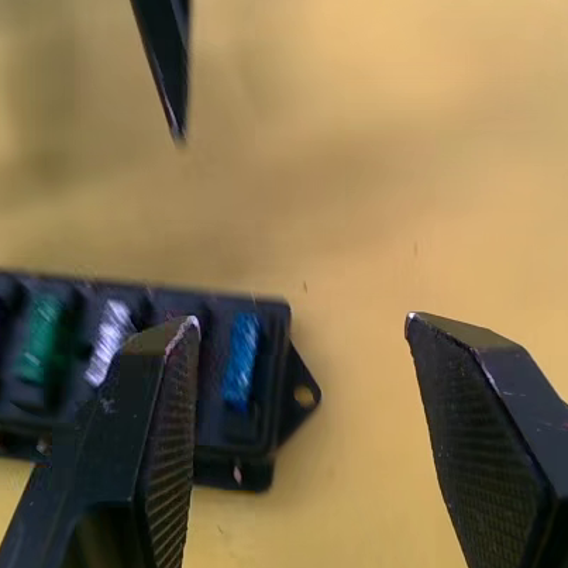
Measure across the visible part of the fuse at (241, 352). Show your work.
True size ≈ 2.2 cm
Opposite edges: (233, 406), (248, 313)
Size in the image = √((248 − 233)² + (406 − 313)²) = 94 px
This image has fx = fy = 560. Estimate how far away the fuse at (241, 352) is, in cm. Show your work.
Depth = focal length × true size / size in the image = 560 × 2.2 / 94 = 13.1 cm
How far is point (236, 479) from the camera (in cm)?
13.9
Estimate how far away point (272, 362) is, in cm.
13.0
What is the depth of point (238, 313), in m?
0.134
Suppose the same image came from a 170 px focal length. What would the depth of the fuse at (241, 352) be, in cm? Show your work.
Depth = focal length × true size / size in the image = 170 × 2.2 / 94 = 4.0 cm
